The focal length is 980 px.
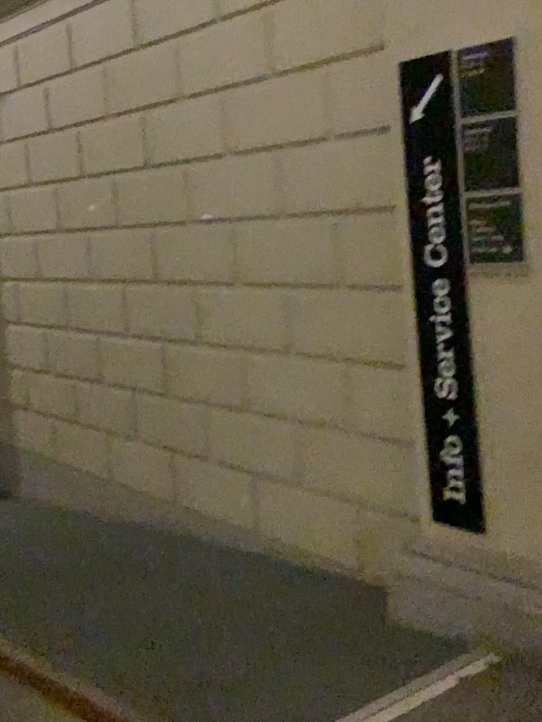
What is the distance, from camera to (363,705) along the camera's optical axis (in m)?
2.84

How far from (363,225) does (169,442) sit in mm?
1746

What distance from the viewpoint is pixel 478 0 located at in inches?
111

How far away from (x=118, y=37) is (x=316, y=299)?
1820 mm

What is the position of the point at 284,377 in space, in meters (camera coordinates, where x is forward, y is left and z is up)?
(4.03, -0.06, -0.07)

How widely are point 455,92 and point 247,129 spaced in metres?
1.25

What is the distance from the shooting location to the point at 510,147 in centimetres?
281

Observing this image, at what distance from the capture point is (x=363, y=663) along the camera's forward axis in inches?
122

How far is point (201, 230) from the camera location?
4338 millimetres

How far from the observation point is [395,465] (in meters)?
3.63

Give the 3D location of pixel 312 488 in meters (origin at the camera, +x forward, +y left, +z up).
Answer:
(4.01, -0.16, -0.51)

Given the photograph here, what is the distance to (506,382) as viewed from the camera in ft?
9.80

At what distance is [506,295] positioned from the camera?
2.92 metres

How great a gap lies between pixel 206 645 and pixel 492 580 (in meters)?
0.99

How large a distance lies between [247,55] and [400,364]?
4.63 feet

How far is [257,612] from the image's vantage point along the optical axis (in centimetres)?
367

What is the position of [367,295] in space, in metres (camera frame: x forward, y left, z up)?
(3.61, -0.35, 0.24)

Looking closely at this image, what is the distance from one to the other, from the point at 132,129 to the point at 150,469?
171 cm
